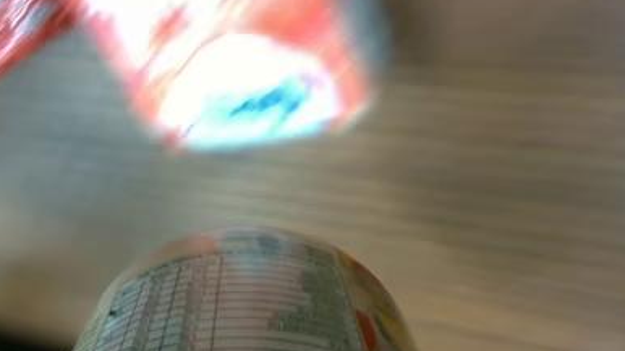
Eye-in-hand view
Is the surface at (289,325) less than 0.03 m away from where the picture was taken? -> No
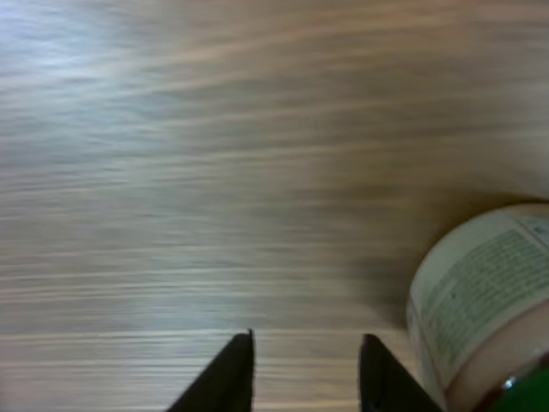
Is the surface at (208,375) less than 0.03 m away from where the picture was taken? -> No
